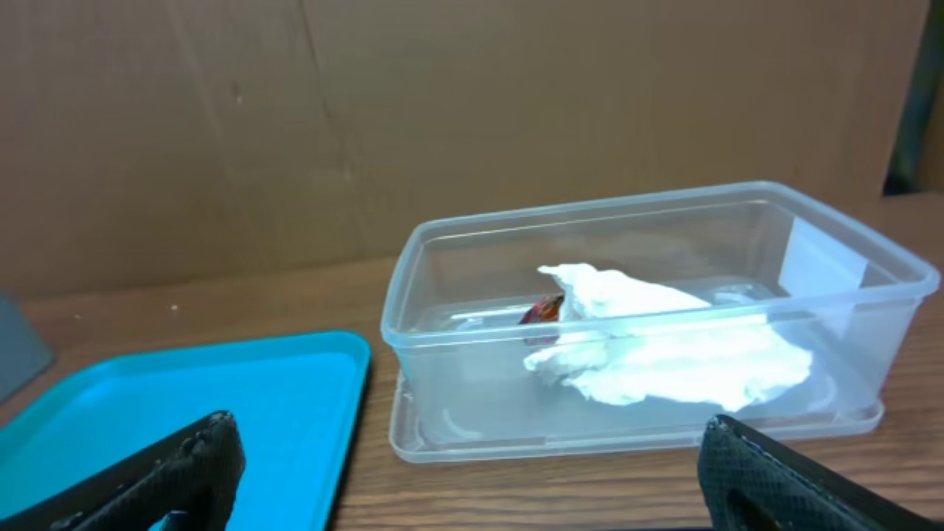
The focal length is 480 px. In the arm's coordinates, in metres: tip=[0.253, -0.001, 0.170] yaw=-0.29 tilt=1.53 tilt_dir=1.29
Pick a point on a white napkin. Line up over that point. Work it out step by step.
White napkin: at (723, 362)
Spot straight below the gripper: below the image
Error right in the image ~ 0.151 m
Error up in the image ~ 0.189 m
Image right, in the arm's axes = (cos(yaw), sin(yaw)) = (cos(-0.29), sin(-0.29)) = (0.958, -0.286)
Image up, in the arm's axes = (-sin(yaw), cos(yaw)) = (0.286, 0.958)
Move = error right * image right + error up * image up = 0.151 * (0.958, -0.286) + 0.189 * (0.286, 0.958) = (0.199, 0.138) m
Target = tip + move = (0.253, -0.001) + (0.199, 0.138) = (0.452, 0.137) m
Distance to move = sqrt(0.199**2 + 0.138**2) = 0.242 m
Lined up already (within 0.02 m)? 0.242 >= 0.02, so no
